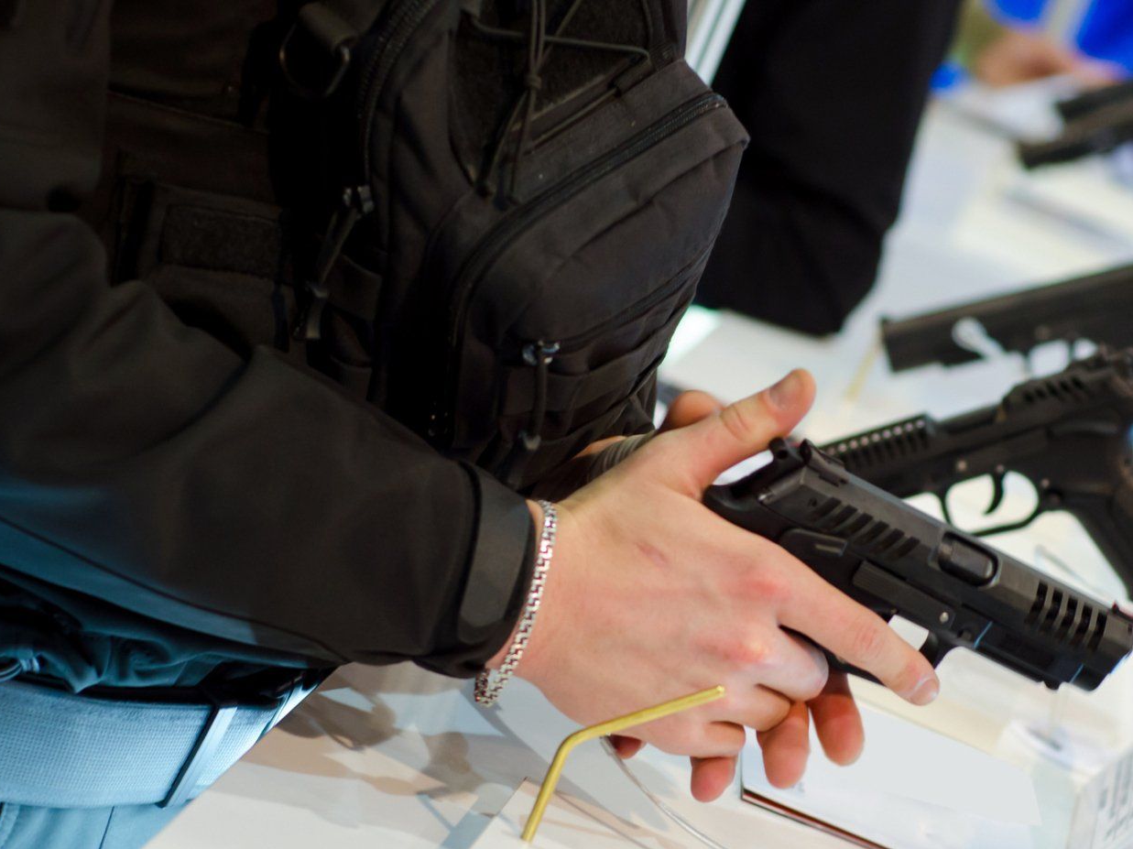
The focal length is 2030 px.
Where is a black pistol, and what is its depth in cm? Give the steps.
Location: (924, 569)
Edges: (713, 488), (1114, 664)
Apparent size = sqrt((1114 - 713)^2 + (664 - 488)^2) = 438 px
Real size ≈ 17.5 cm
Depth = focal length * real size / apparent size = 2030 * 17.5 / 438 = 81.1 cm
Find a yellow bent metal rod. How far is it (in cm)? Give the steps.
Location: (607, 731)
Edges: (523, 826), (722, 685)
Apparent size = sqrt((722 - 523)^2 + (826 - 685)^2) = 244 px
Real size ≈ 9.4 cm
Depth = focal length * real size / apparent size = 2030 * 9.4 / 244 = 78.2 cm
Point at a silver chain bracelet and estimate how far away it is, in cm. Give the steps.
Location: (530, 611)
Edges: (488, 706), (559, 513)
Apparent size = sqrt((559 - 488)^2 + (706 - 513)^2) = 206 px
Real size ≈ 7.8 cm
Depth = focal length * real size / apparent size = 2030 * 7.8 / 206 = 76.9 cm
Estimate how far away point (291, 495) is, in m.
0.702
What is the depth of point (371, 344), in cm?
79.4
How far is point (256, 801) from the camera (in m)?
0.769
